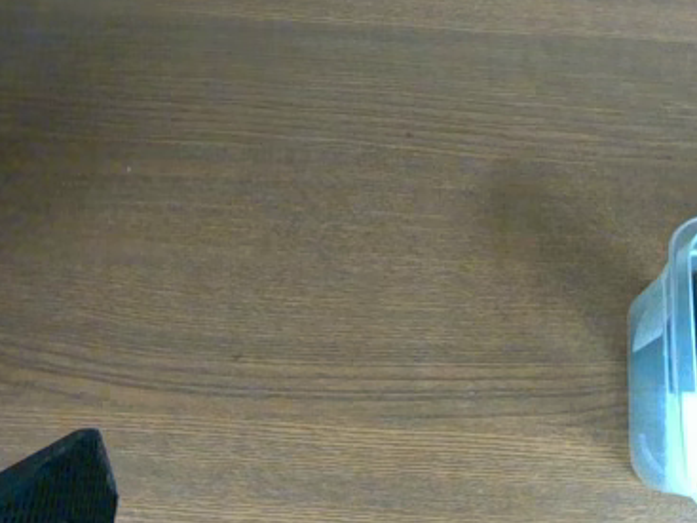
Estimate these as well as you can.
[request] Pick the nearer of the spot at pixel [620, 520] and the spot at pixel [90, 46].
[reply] spot at pixel [620, 520]
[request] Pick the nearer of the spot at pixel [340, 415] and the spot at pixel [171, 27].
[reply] spot at pixel [340, 415]
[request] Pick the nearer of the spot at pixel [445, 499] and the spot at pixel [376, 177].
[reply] spot at pixel [445, 499]
